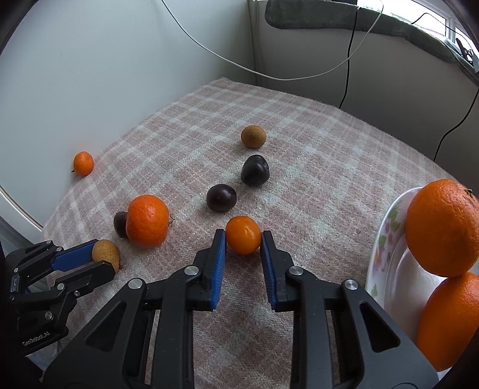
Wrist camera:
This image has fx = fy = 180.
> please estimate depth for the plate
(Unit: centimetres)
9.0
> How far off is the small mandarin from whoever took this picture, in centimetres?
11.0
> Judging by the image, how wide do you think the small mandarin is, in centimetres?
2.3
